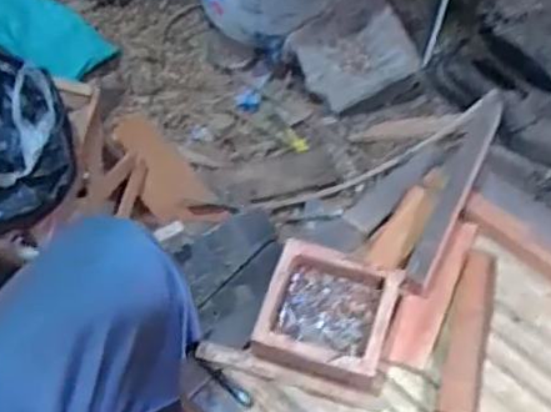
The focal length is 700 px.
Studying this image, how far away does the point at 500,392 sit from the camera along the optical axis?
0.530m

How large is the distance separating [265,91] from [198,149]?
16.6cm

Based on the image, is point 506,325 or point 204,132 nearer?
point 506,325

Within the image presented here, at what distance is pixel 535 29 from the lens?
1.152 m

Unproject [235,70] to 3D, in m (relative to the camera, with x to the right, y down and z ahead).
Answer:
(-0.068, -0.230, 1.205)

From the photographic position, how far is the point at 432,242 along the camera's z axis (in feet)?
1.871

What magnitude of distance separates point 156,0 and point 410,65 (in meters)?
0.473

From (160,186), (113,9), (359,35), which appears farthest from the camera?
(113,9)

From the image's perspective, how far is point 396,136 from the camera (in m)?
1.110

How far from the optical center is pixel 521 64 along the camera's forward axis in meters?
1.150

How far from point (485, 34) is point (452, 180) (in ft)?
2.125

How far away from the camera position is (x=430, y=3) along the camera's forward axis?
1.303 metres

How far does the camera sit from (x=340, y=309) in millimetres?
555

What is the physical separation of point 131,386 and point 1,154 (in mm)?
385

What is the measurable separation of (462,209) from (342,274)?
13.2cm

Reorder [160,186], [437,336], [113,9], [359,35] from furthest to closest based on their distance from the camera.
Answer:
[113,9], [359,35], [160,186], [437,336]

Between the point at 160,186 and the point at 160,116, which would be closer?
the point at 160,186

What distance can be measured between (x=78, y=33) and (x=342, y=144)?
18.92 inches

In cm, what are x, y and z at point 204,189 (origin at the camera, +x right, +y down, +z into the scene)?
(-10.4, -2.4, 101.8)

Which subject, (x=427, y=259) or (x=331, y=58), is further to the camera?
(x=331, y=58)

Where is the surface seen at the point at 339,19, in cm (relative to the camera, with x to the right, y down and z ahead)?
(10.0, -29.2, 111.8)

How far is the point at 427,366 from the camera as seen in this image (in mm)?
540

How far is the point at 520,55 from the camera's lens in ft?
3.775
